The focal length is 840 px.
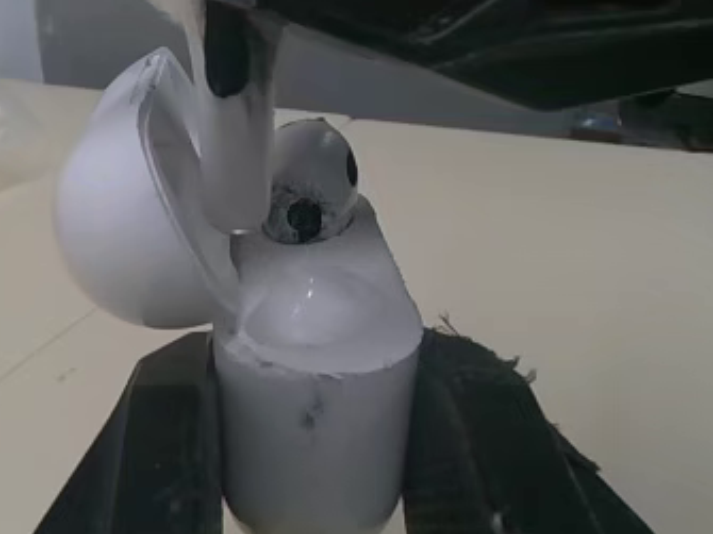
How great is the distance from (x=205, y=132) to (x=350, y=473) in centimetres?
3.4

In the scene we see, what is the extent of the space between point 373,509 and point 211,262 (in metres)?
0.029

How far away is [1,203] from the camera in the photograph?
1.601 feet

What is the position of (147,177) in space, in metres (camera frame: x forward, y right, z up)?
(0.071, -0.018, 0.008)

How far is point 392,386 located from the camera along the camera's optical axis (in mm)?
78

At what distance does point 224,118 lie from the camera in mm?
70

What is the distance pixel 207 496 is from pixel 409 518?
0.085ft

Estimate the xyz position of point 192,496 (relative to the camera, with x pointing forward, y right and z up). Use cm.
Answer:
(6.4, -1.3, -1.8)

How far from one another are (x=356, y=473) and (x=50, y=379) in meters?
0.271

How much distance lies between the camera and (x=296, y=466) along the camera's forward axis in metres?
0.078

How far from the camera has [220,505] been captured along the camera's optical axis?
0.220 feet

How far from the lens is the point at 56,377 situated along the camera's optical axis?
12.68 inches

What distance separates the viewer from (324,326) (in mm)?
78

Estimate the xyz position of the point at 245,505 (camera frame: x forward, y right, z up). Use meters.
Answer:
(0.082, -0.011, -0.024)

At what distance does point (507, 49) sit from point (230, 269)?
3.1 cm

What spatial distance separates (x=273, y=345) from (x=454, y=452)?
18 millimetres

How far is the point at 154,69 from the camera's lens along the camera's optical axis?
0.077m

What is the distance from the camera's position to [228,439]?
0.265ft
